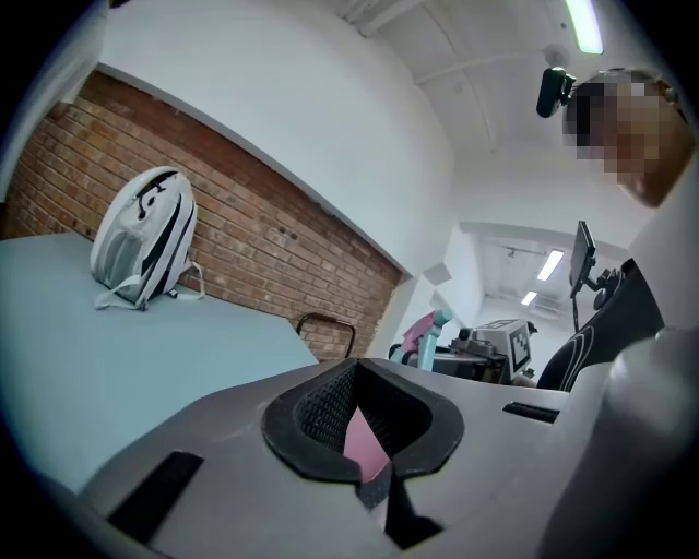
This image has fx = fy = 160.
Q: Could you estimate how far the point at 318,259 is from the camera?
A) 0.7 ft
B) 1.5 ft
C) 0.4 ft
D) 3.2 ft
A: D)
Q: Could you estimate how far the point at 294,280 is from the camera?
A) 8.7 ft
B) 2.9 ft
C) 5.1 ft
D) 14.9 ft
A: B)
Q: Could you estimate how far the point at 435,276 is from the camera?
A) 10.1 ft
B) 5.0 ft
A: B)
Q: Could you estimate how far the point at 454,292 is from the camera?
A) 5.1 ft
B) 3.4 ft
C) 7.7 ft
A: C)
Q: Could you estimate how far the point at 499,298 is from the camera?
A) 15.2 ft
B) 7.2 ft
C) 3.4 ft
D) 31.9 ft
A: A)
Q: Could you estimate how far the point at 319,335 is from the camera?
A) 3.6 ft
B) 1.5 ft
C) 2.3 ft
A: A)
